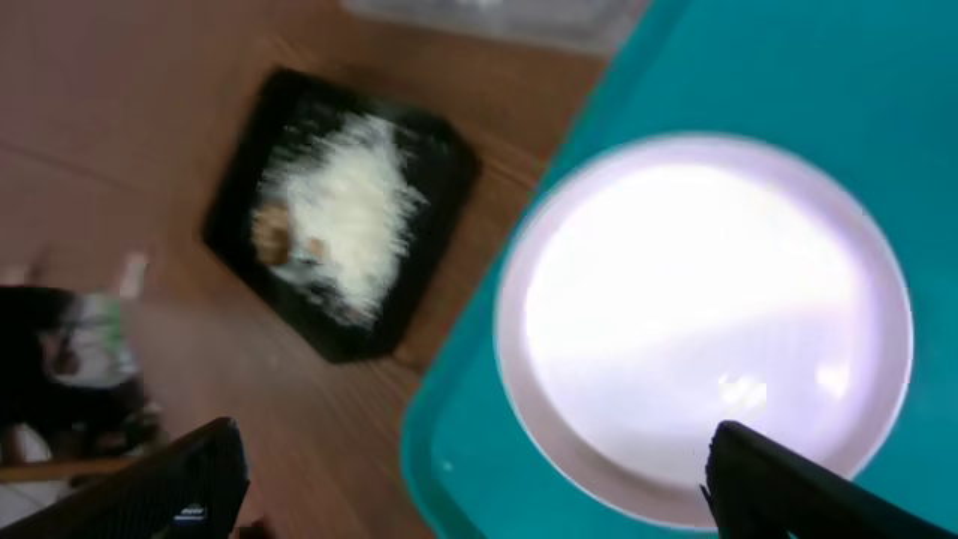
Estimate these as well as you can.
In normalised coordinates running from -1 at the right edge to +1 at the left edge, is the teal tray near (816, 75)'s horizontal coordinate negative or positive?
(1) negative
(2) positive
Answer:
(1)
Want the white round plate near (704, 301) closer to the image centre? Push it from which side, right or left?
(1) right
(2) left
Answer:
(1)
